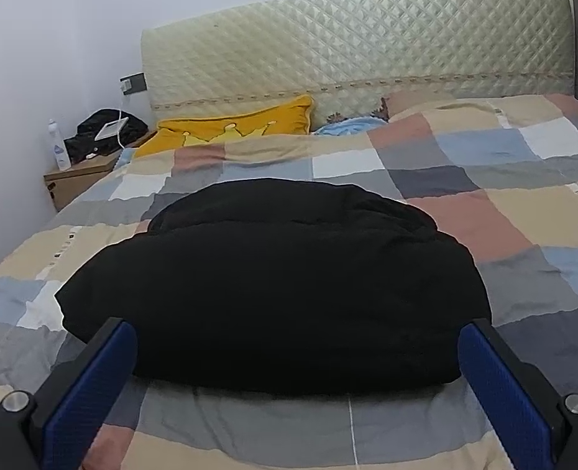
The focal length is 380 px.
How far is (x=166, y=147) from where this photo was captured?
1242 mm

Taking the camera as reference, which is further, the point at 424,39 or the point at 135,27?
the point at 135,27

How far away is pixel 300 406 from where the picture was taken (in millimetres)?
390

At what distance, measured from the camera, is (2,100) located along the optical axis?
46.31 inches

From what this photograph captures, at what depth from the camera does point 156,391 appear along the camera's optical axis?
42.7cm

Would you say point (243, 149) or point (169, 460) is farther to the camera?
point (243, 149)

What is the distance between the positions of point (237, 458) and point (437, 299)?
261mm

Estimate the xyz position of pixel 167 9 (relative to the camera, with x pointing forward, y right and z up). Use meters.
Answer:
(1.384, -0.531, 0.960)

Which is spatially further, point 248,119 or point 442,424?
point 248,119

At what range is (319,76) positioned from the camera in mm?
1326

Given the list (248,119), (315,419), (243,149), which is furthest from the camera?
(248,119)

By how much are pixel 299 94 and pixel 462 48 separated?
0.637 meters

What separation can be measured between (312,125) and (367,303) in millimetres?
1155

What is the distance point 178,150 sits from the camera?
1.201m

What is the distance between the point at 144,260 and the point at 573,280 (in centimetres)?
61.2

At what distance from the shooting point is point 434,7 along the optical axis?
111.3 cm

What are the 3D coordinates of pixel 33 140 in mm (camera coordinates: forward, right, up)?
(1376, -1126, 396)

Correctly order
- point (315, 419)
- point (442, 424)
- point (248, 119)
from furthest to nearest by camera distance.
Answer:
point (248, 119), point (315, 419), point (442, 424)

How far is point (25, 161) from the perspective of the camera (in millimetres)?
1334

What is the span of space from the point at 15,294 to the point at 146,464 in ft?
1.846

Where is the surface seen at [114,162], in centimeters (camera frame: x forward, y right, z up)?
(139.9, -70.0, 28.0)

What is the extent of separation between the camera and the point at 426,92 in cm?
122.7

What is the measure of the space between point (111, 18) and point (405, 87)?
1.353 metres
